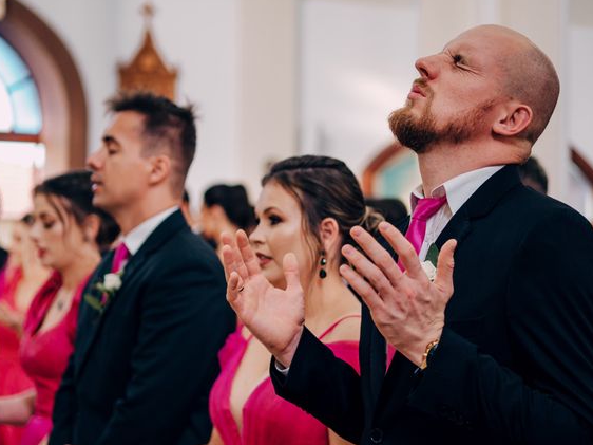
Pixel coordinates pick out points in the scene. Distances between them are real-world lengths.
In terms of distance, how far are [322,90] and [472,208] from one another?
28.9 ft

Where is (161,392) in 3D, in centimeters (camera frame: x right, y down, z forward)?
(-44, 55, 317)

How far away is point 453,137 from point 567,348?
0.51 meters

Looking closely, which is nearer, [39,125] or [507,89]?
[507,89]

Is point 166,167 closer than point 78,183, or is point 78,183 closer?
point 166,167

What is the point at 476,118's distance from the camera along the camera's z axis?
2012 mm

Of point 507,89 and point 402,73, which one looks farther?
point 402,73

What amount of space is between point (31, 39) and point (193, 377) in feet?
24.8

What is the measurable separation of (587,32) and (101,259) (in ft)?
25.8

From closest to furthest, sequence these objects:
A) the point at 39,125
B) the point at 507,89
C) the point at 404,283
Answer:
the point at 404,283, the point at 507,89, the point at 39,125

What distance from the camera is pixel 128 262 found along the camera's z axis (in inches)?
137

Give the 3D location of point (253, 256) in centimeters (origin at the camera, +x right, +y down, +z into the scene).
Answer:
(-9, 7, 204)

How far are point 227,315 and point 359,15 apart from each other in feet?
26.1

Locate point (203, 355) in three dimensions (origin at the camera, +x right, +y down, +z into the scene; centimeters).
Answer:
(-31, 44, 324)

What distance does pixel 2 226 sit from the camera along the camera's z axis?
8.66 m

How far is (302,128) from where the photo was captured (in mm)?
10354

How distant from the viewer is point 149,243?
343 cm

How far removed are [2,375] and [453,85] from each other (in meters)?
4.59

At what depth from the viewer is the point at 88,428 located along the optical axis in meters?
3.36

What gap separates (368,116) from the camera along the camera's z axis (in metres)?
11.0

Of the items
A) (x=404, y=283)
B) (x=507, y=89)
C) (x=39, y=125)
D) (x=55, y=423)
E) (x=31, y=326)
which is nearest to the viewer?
(x=404, y=283)

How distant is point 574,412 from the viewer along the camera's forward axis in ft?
5.66

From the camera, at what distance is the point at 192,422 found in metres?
3.25
